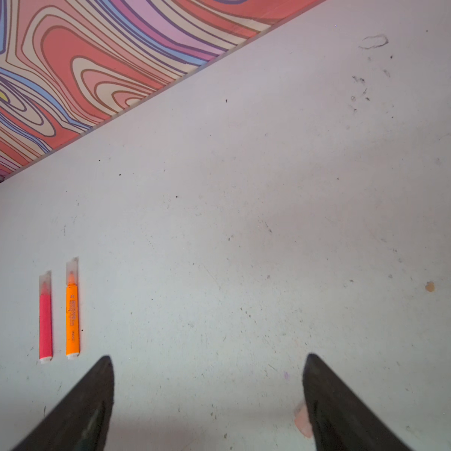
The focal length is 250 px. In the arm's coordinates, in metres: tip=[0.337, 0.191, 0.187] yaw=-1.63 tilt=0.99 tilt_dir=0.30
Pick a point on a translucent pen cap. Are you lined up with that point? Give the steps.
Translucent pen cap: at (72, 267)
Going straight down, the gripper lands at: (289, 356)
Gap right in the picture ≈ -0.333 m
Gap up in the picture ≈ 0.125 m
Picture right, in the arm's axes = (cos(yaw), sin(yaw)) = (cos(-1.63), sin(-1.63)) = (-0.059, -0.998)
Picture up, in the arm's axes = (-sin(yaw), cos(yaw)) = (0.998, -0.059)
Move = gap right × picture right + gap up × picture up = -0.333 × (-0.059, -0.998) + 0.125 × (0.998, -0.059) = (0.144, 0.325) m
New position = tip + move = (0.337, 0.191) + (0.144, 0.325) = (0.481, 0.516) m
Length of the move = √(0.144² + 0.325²) = 0.355 m
Lined up (within 0.02 m)? 0.355 ≥ 0.02, so no
